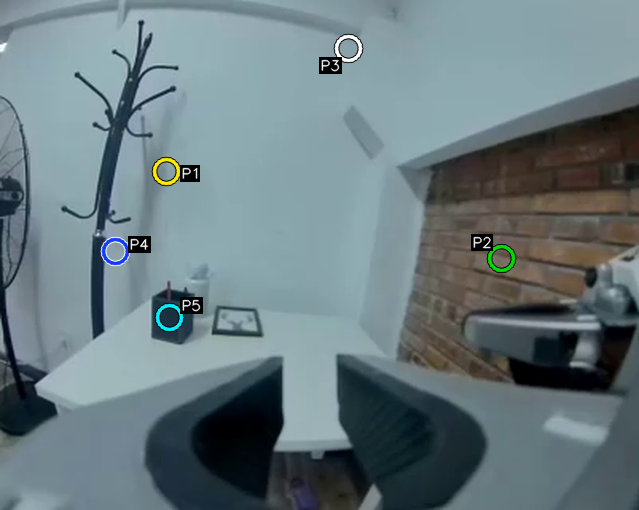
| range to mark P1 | 0.86 meters |
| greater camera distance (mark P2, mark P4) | mark P4 |
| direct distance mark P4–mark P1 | 0.42 meters |
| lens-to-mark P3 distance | 0.99 meters |
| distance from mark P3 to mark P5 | 1.42 meters |
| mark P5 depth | 0.53 meters |
